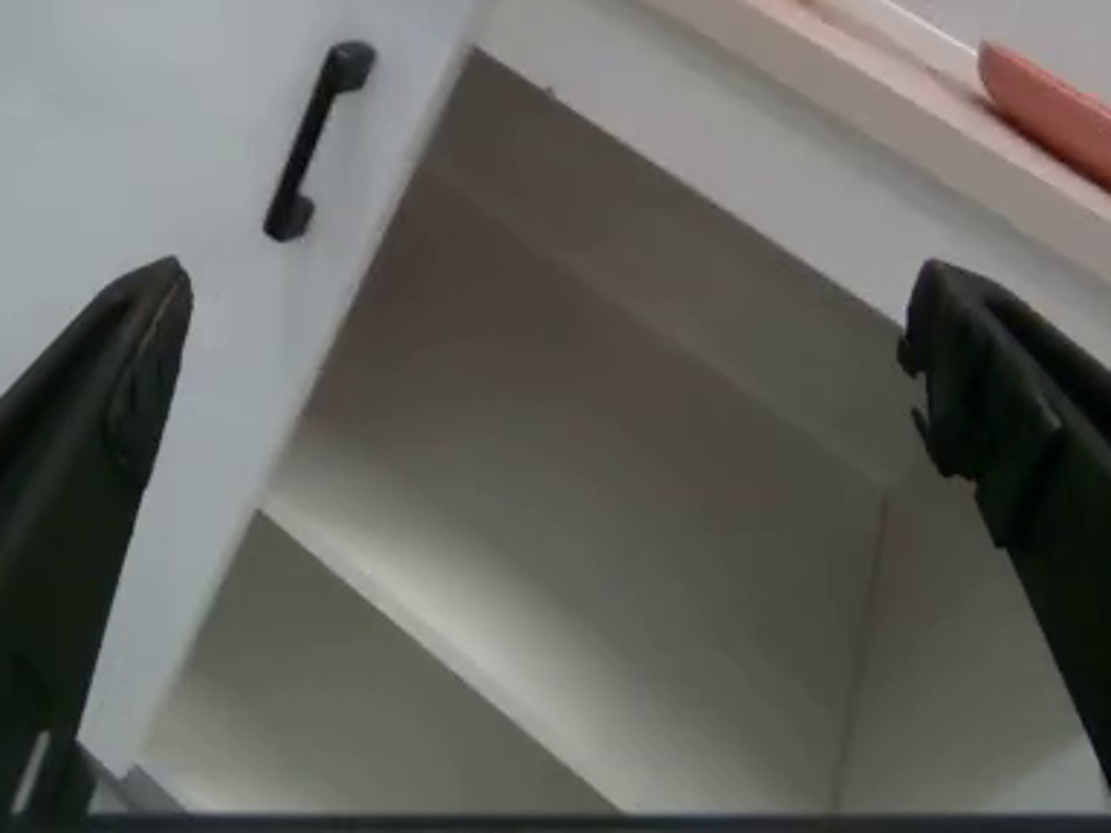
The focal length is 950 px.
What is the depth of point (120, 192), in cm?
49.7
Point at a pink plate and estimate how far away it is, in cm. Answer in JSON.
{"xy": [1092, 137], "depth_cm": 35.3}
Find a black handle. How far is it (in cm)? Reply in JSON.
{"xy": [345, 67], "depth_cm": 38.6}
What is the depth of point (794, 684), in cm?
58.8
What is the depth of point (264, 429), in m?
0.49
